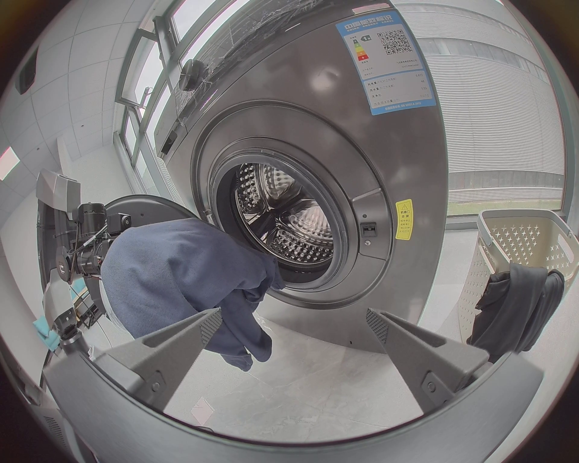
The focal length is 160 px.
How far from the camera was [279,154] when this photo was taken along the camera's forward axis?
20.0 cm

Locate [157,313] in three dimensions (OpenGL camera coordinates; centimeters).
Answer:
(-11.5, -7.2, -10.1)

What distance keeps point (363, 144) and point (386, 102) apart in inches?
1.97

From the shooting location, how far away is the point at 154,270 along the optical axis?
11.4 centimetres

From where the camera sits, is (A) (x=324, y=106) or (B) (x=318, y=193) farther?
(B) (x=318, y=193)

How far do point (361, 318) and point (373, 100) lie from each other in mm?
387

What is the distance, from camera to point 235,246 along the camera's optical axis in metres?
0.19

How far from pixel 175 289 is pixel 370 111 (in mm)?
250

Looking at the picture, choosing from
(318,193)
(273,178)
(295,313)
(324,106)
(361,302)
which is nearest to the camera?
(324,106)

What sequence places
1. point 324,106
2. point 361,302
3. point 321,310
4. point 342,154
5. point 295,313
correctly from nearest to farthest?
point 324,106
point 342,154
point 361,302
point 321,310
point 295,313

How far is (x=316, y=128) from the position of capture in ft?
0.52

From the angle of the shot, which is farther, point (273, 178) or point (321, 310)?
point (273, 178)

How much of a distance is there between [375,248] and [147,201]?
19.40 inches

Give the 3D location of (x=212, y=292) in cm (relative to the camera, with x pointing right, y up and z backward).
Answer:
(-7.8, -6.3, -14.3)

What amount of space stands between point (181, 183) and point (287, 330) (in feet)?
2.13

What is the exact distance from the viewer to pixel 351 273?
260 millimetres

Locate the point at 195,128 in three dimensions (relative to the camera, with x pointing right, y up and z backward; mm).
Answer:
(-178, 195, -235)

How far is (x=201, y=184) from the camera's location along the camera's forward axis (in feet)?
1.10

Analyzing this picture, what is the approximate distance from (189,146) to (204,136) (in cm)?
6.0

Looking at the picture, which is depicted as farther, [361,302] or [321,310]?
[321,310]

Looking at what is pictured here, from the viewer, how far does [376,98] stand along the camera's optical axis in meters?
0.11

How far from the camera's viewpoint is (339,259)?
0.25m

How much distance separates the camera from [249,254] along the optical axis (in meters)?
0.21
